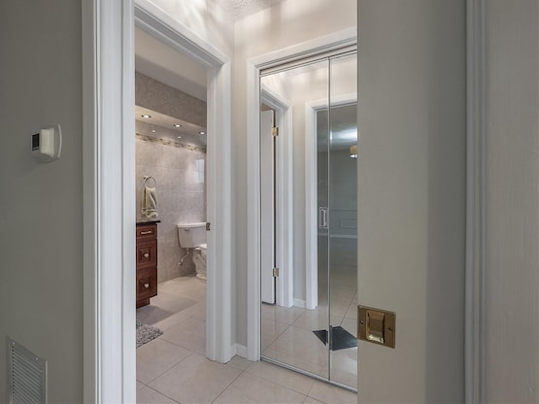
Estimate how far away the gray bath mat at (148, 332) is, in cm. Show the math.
Edges: (137, 319), (137, 348)
Physical size: about 25.9 cm
Size in pixels = 348 - 319 = 29 px
Focal length: about 260 px
Depth = focal length * physical size / size in pixels = 260 * 25.9 / 29 = 232.2 cm
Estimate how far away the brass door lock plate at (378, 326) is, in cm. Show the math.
Edges: (358, 305), (394, 347)
Physical size: about 10.6 cm
Size in pixels = sqrt((394 - 358)^2 + (347 - 305)^2) = 55 px
Depth = focal length * physical size / size in pixels = 260 * 10.6 / 55 = 50.1 cm
